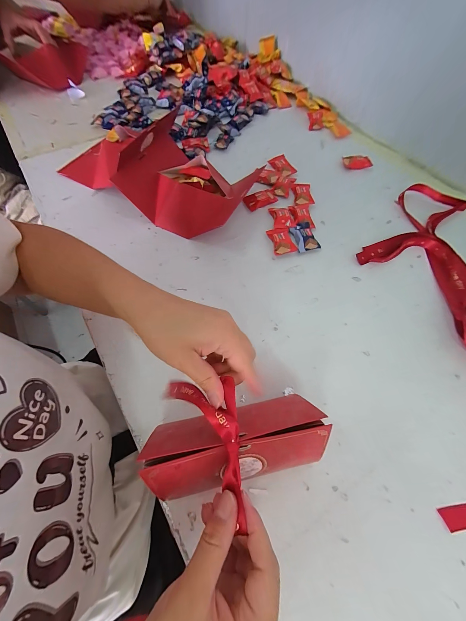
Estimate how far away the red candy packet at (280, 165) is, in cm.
47.1
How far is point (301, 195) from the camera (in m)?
0.429
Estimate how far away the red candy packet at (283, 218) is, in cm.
40.8
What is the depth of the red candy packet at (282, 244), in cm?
38.4
